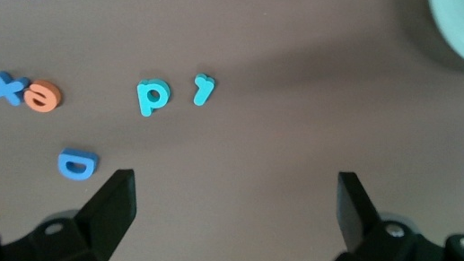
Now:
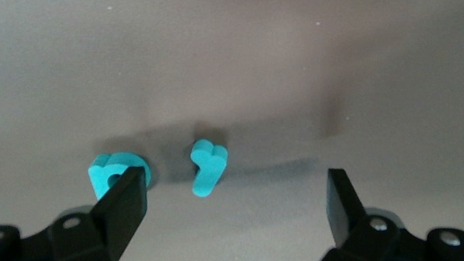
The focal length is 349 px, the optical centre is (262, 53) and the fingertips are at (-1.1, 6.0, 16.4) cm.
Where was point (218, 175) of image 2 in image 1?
[209, 93]
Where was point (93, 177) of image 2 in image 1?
[139, 90]
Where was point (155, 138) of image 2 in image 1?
[174, 70]
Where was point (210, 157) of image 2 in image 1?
[205, 81]
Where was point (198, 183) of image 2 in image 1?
[197, 97]
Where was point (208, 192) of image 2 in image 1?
[203, 102]
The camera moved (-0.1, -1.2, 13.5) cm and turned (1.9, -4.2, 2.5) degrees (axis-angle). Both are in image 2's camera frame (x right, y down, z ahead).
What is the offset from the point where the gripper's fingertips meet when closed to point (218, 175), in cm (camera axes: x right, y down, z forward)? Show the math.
Match in image 1: (209, 93)
Lens distortion: small
Without the rotation = (209, 93) rotated by (-1.9, 4.2, -2.5) degrees = (237, 106)
Parallax in y = 106 - 175 = -69 px
Pixels from centre = 106 - 53 = 53 px
Depth = (focal length · move down - pixels from centre · move ahead) / parallax = (349 · (-1.2) - 53 · 13.5) / (-69) = (-418.8 - 715.5) / (-69) = -1134.3 / (-69) = 16.4 cm
Right of the camera = (x - centre x) · depth / focal length = (218 - 262) · 16.4 / 349 = -2.1 cm
Down from the camera = (y - centre y) · depth / focal length = (175 - 53) · 16.4 / 349 = 5.7 cm
From the fingertips = (right, down, depth) - fingertips = (-2.1, 5.7, 16.4) - (-1.1, 6.0, 16.4) = (-1.0, -0.3, 0.0) cm
If I closed now, would that point be between the fingertips? yes
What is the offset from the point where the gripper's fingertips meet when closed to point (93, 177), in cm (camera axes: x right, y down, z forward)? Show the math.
Match in image 1: (139, 90)
Lens distortion: small
Without the rotation = (139, 90) rotated by (-1.9, 4.2, -2.5) degrees = (169, 105)
Parallax in x = 169 - 93 = 76 px
Pixels from centre = 169 - 262 = -93 px
Depth = (focal length · move right - pixels from centre · move ahead) / parallax = (349 · (-0.1) - (-93) · 13.5) / 76 = (-34.9 - (-1255.5)) / 76 = 1220.6 / 76 = 16.1 cm
Right of the camera = (x - centre x) · depth / focal length = (93 - 262) · 16.1 / 349 = -7.8 cm
Down from the camera = (y - centre y) · depth / focal length = (177 - 53) · 16.1 / 349 = 5.7 cm
From the fingertips = (right, down, depth) - fingertips = (-7.8, 5.7, 16.1) - (-1.1, 6.0, 16.4) = (-6.7, -0.3, -0.3) cm
If I closed now, would that point be between the fingertips? no
